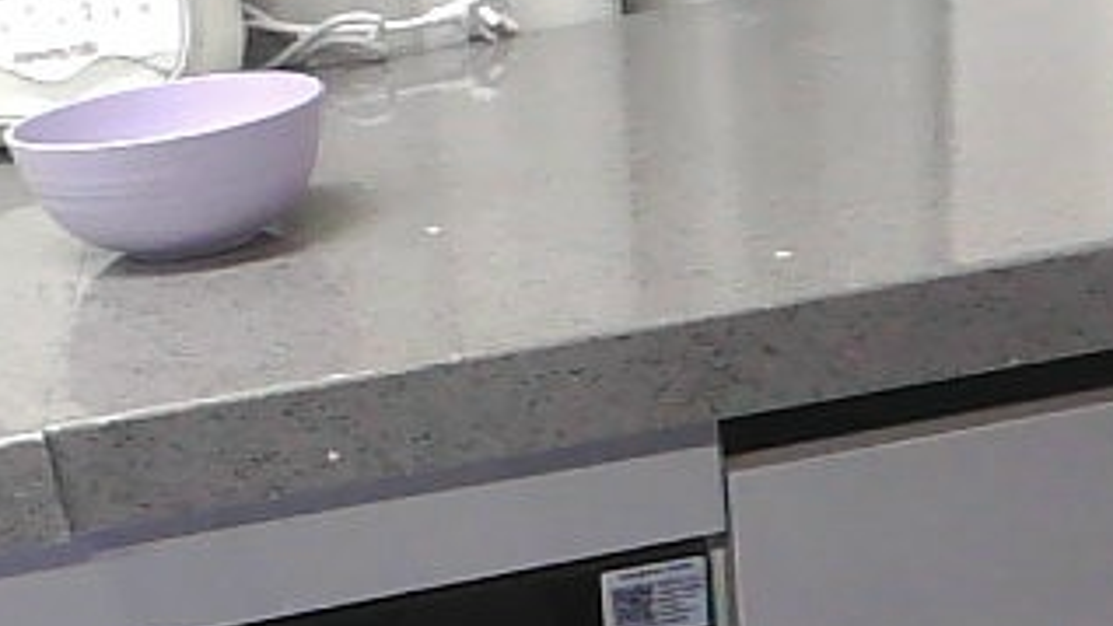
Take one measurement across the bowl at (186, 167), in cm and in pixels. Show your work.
Real span: about 11.8 cm
Edges: (35, 198), (316, 142)
Span in pixels = sqrt((316 - 35)^2 + (198 - 142)^2) = 287 px
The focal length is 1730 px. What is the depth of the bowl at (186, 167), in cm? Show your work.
Distance = focal length * real span / span in pixels = 1730 * 11.8 / 287 = 71.1 cm
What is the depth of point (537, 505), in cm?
61.6
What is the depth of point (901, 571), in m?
0.648
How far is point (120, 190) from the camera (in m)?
0.695
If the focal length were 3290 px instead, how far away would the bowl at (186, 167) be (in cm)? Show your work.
Distance = focal length * real span / span in pixels = 3290 * 11.8 / 287 = 135.3 cm
